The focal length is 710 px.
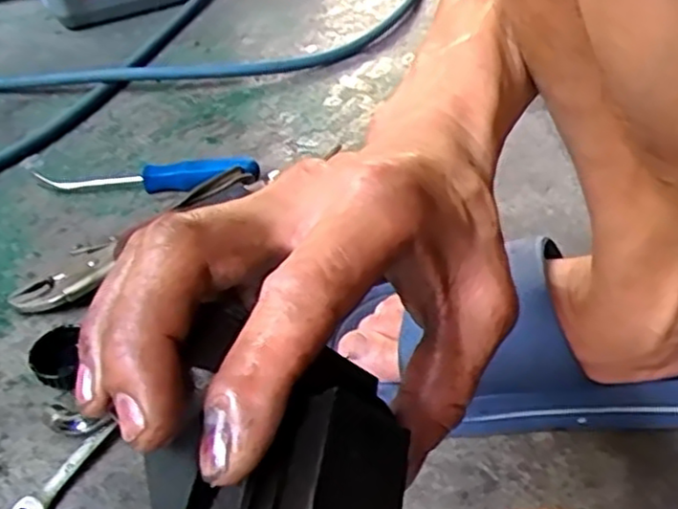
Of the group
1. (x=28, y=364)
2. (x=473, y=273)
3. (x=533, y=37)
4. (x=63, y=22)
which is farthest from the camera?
(x=63, y=22)

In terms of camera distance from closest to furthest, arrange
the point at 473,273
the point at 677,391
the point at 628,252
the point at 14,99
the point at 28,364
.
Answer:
the point at 473,273 < the point at 628,252 < the point at 677,391 < the point at 28,364 < the point at 14,99

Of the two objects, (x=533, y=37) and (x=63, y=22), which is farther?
(x=63, y=22)

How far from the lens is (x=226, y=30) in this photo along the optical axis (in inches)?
35.57

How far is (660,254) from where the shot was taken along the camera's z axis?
34.4 centimetres

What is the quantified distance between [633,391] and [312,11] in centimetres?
69.6

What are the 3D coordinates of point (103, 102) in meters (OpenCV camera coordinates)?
(-0.250, -0.162, 0.764)

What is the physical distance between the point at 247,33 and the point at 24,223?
40.9 cm

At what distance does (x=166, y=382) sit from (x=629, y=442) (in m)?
0.335

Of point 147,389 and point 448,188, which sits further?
point 448,188

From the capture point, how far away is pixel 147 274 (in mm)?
177

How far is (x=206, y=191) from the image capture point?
58.8 cm

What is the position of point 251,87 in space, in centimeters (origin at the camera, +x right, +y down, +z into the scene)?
(-9.6, -18.3, 77.8)

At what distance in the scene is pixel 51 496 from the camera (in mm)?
404

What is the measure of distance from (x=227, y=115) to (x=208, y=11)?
0.294m

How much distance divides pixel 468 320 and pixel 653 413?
0.837 feet

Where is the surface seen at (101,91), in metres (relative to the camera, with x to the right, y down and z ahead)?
(-0.252, -0.173, 0.762)

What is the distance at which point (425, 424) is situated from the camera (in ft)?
0.708

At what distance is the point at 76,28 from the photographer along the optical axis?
89.6cm

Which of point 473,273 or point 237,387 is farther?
point 473,273

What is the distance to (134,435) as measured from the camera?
0.549 feet

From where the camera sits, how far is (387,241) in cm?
18.8
